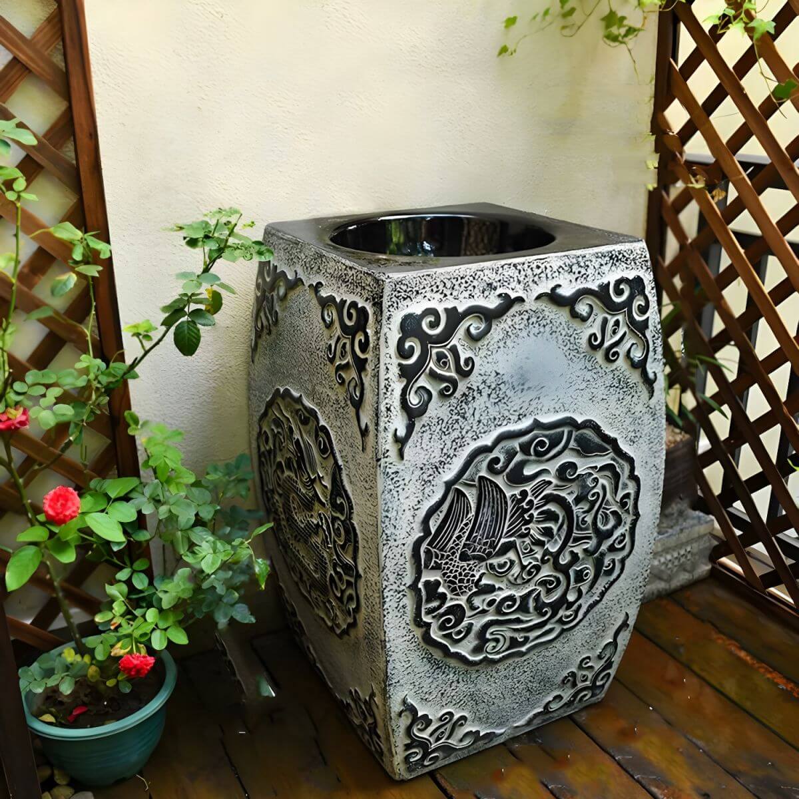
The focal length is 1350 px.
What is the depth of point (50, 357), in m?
1.953
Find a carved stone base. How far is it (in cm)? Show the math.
Location: (457, 464)
Edge pixels: (449, 208), (469, 752)
Apparent span = √((469 − 449)² + (752 − 208)²) = 544 px
Actual span ≈ 74.7 cm
Depth = focal length × actual span / apparent span = 1350 × 74.7 / 544 = 185.4 cm
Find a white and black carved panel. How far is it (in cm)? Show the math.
Location: (525, 540)
Edge pixels: (436, 646), (608, 435)
Apparent span = √((608 − 436)² + (646 − 435)²) = 272 px
Actual span ≈ 37.7 cm
Depth = focal length × actual span / apparent span = 1350 × 37.7 / 272 = 187.1 cm
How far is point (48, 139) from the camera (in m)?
1.872
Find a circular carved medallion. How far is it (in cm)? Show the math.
Location: (310, 506)
Edge pixels: (279, 388), (343, 632)
Apparent span = √((343 − 279)² + (632 − 388)²) = 252 px
Actual span ≈ 36.2 cm
Depth = focal length × actual span / apparent span = 1350 × 36.2 / 252 = 193.9 cm
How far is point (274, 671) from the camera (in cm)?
219.5
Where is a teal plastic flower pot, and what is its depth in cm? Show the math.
Location: (106, 740)
Edge pixels: (50, 762), (165, 714)
Apparent span = √((165 − 50)² + (762 − 714)²) = 125 px
Actual span ≈ 17.6 cm
Depth = focal length × actual span / apparent span = 1350 × 17.6 / 125 = 190.1 cm
